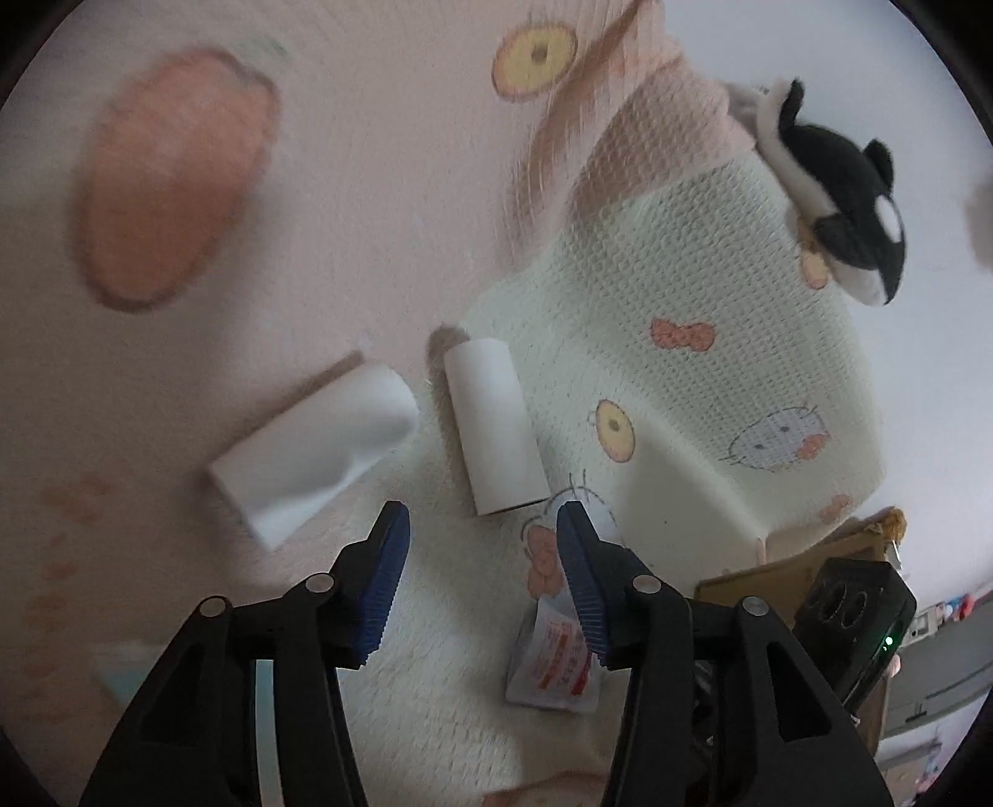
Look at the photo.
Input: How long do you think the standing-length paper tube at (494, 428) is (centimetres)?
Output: 10.5 cm
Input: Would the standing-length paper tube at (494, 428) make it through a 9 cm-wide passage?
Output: yep
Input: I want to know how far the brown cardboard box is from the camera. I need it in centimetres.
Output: 22.1 cm
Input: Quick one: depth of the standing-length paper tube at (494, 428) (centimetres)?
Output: 21.9 cm
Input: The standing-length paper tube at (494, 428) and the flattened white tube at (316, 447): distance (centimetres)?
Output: 10.2 cm
